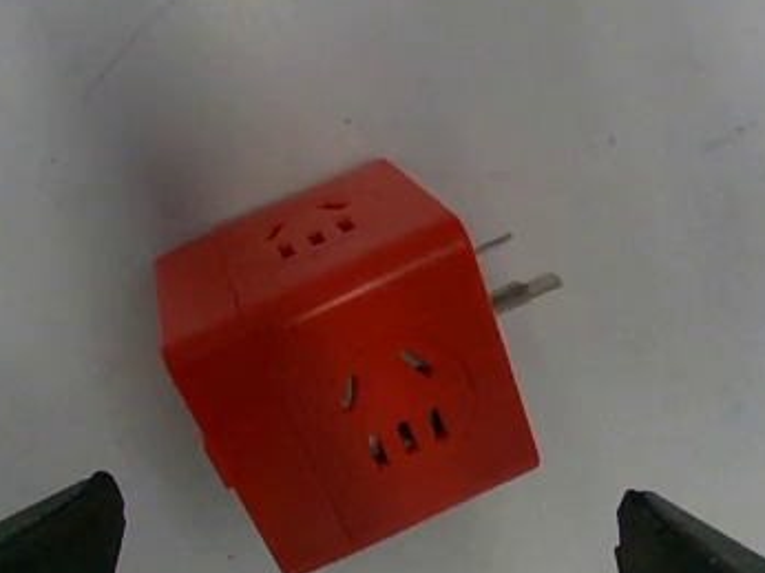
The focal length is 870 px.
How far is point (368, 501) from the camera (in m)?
0.174
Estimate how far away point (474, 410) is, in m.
0.171
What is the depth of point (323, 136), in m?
0.196
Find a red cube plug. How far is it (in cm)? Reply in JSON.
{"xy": [339, 357], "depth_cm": 15.8}
